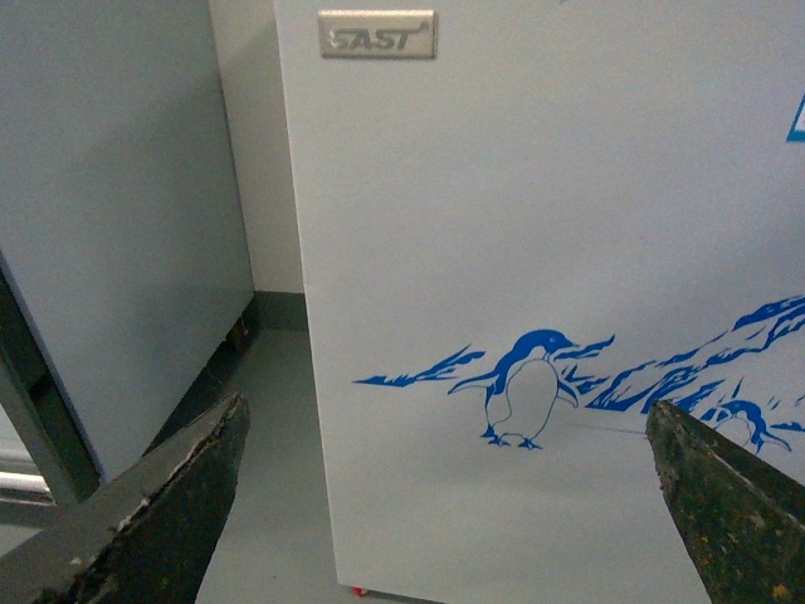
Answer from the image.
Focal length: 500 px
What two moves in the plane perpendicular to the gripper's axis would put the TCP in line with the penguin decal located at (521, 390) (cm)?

Go 8.9 cm to the right and 19.4 cm down.

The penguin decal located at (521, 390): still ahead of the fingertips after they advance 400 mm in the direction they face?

No.

